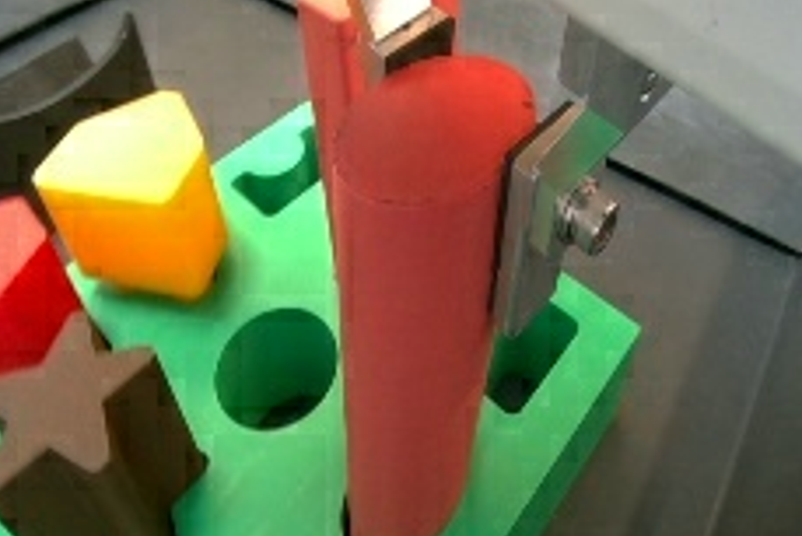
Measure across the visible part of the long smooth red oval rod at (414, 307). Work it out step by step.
Actual span ≈ 3.6 cm
Endpoints: (340, 293), (488, 322)
Span in pixels = √((488 − 340)² + (322 − 293)²) = 151 px
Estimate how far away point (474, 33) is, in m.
0.43
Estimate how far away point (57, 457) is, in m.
0.16
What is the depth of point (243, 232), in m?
0.26
